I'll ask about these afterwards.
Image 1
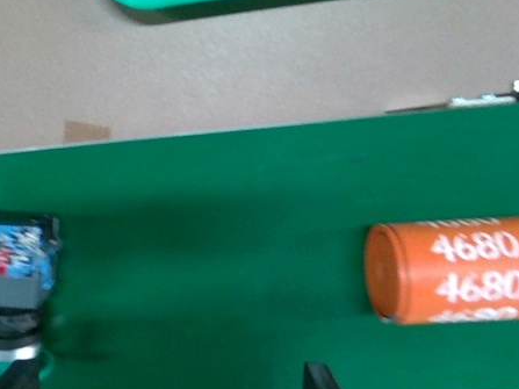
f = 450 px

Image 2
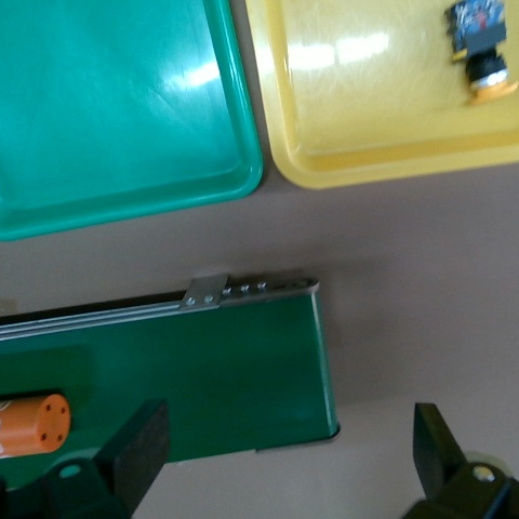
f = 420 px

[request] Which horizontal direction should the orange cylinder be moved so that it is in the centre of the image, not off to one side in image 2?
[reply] right
